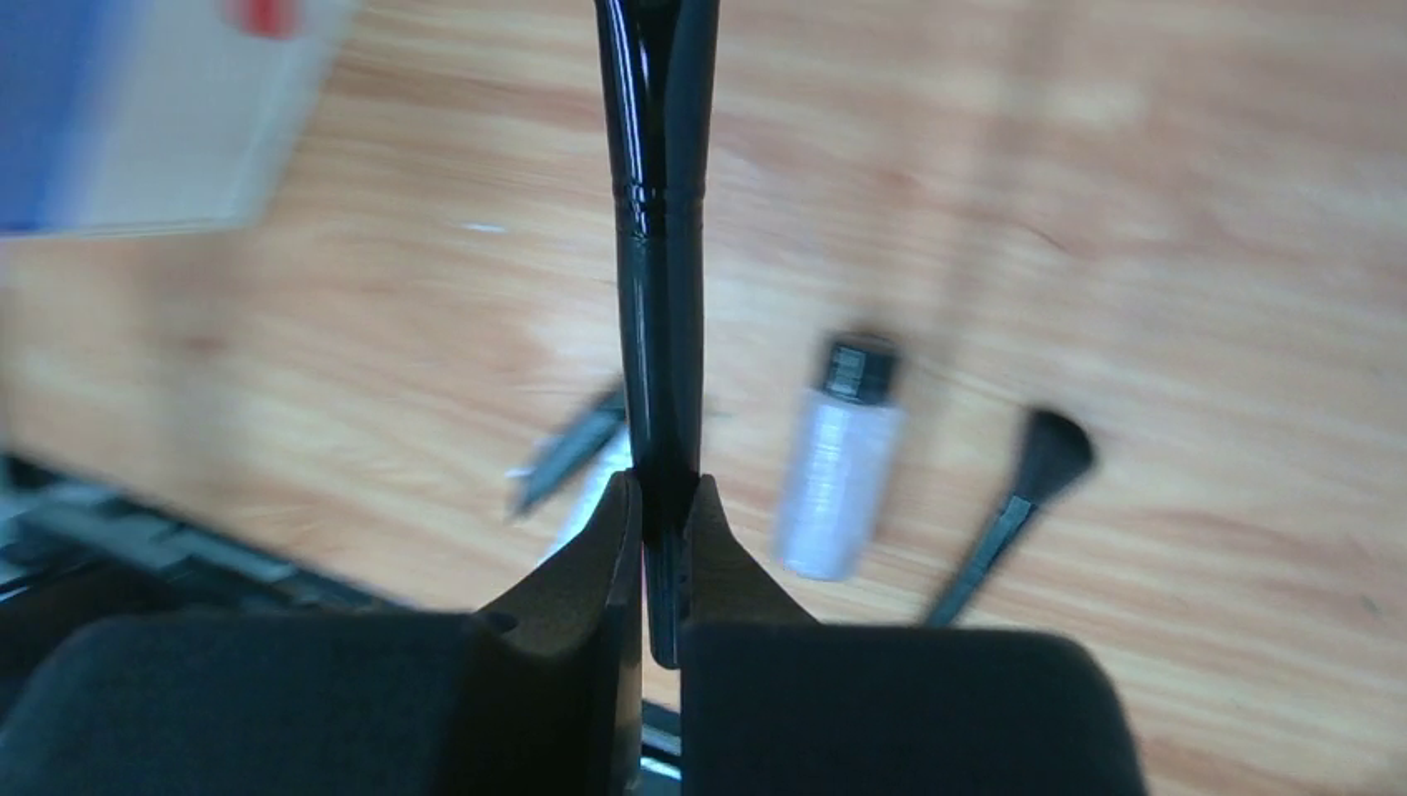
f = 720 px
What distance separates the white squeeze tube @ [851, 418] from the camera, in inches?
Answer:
9.9 in
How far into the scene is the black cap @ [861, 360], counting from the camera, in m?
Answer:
0.250 m
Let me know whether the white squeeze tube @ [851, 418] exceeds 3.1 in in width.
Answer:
No
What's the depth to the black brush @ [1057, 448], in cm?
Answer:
25.2 cm
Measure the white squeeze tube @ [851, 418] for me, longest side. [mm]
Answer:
94 mm
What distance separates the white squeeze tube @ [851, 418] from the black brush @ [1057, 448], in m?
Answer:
0.074 m
